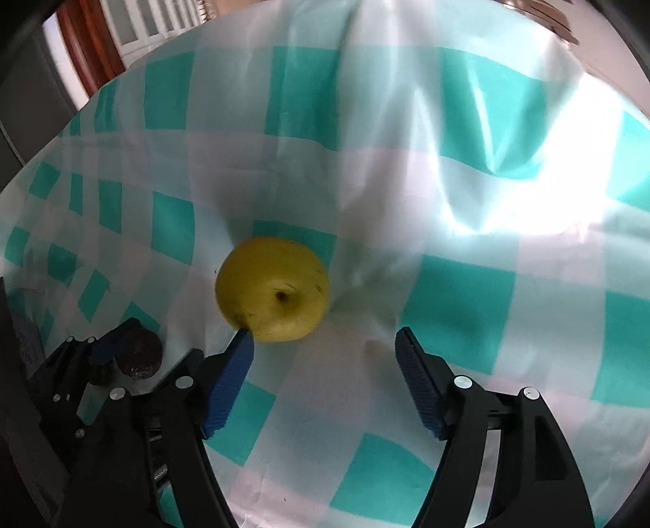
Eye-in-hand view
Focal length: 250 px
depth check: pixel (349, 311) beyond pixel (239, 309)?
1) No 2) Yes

2

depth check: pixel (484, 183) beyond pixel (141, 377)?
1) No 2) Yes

1

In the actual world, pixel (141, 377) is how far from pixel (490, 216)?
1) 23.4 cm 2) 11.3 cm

1

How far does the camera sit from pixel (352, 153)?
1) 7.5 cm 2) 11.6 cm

2

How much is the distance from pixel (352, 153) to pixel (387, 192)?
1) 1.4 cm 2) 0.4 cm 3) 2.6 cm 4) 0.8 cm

3

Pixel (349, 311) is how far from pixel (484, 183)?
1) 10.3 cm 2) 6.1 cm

1

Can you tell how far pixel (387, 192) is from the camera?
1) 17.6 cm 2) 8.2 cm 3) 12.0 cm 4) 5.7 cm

3

